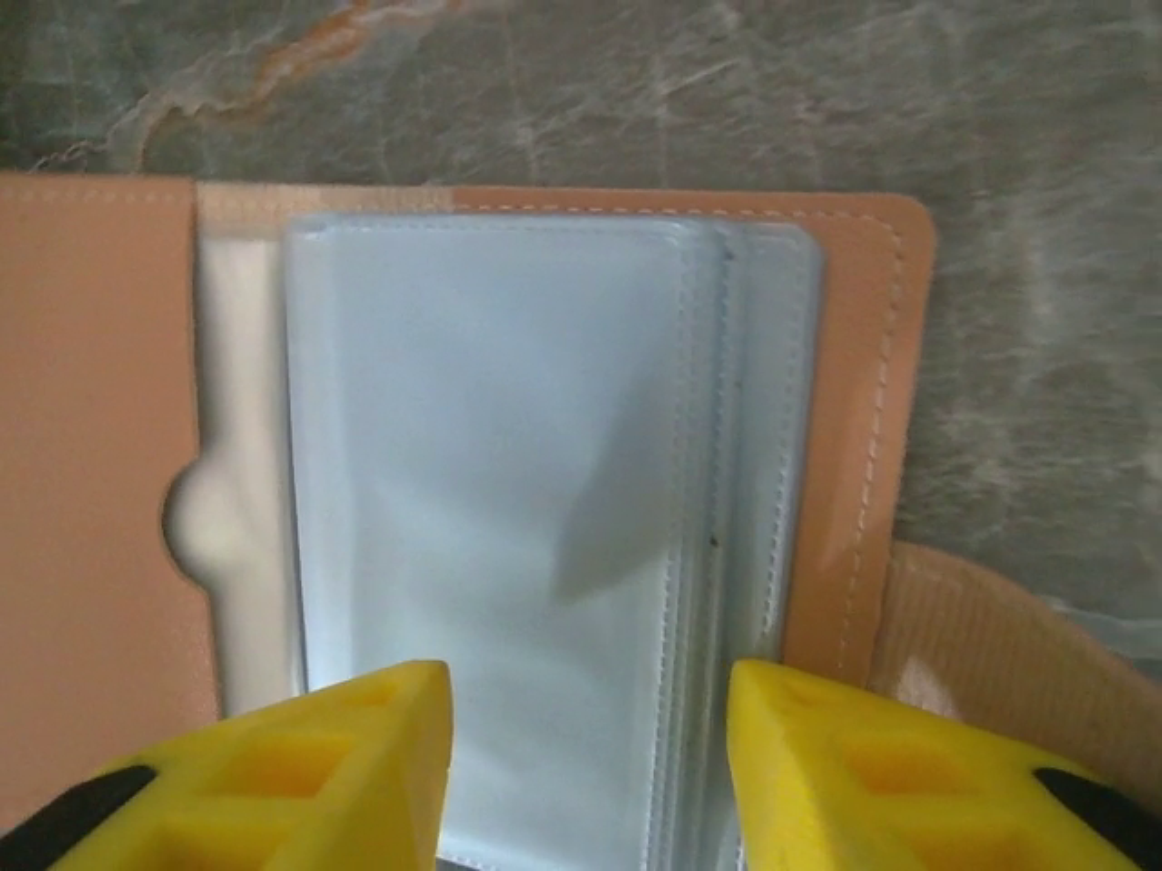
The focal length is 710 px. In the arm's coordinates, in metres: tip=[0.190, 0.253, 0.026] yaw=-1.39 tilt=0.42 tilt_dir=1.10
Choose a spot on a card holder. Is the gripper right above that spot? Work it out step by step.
Card holder: pixel (551, 409)
Where the gripper would land: (612, 662)
Gap right in the picture ~ -0.008 m
Gap up in the picture ~ 0.037 m
Picture right, in the arm's axes = (cos(yaw), sin(yaw)) = (cos(-1.39), sin(-1.39)) = (0.180, -0.984)
Picture up, in the arm's axes = (-sin(yaw), cos(yaw)) = (0.984, 0.180)
Move = gap right * picture right + gap up * picture up = -0.008 * (0.180, -0.984) + 0.037 * (0.984, 0.180) = (0.035, 0.015) m
New position = tip + move = (0.190, 0.253) + (0.035, 0.015) = (0.225, 0.268) m
Distance to move = sqrt(0.035**2 + 0.015**2) = 0.038 m
Lined up (within 0.02 m)? 0.038 >= 0.02, so no
